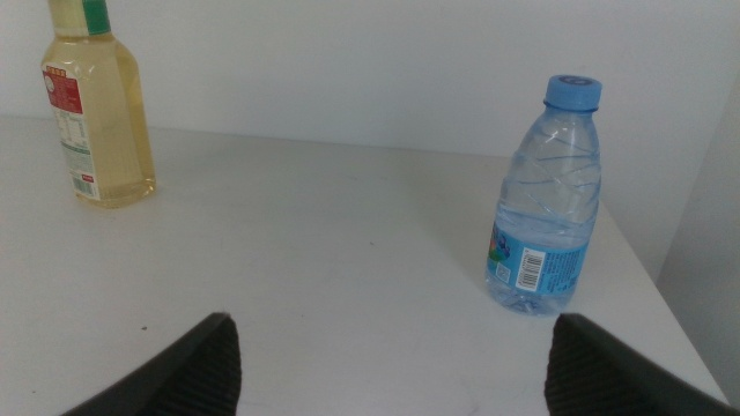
Query: how long the bottle at pixel [548, 200] is?
Result: About 0.168m
